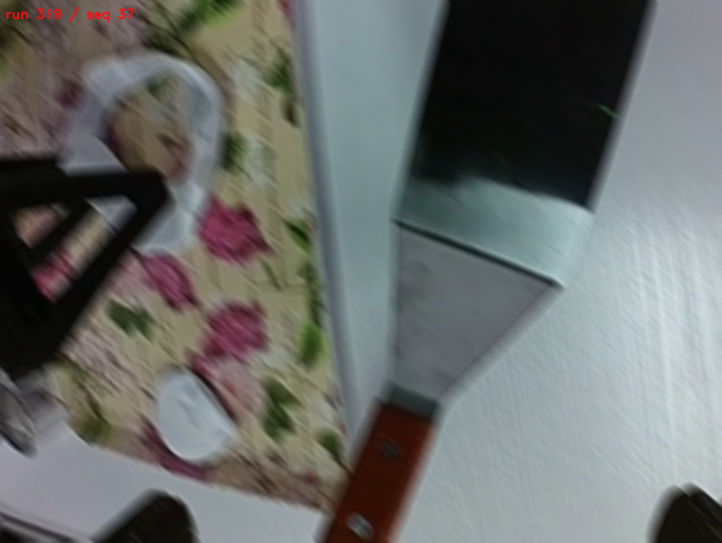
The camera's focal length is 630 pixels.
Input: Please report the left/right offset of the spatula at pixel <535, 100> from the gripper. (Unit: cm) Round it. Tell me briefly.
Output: For the spatula at pixel <535, 100>: 3 centimeters to the right.
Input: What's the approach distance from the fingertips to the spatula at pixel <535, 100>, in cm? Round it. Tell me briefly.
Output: Approx. 15 centimeters.
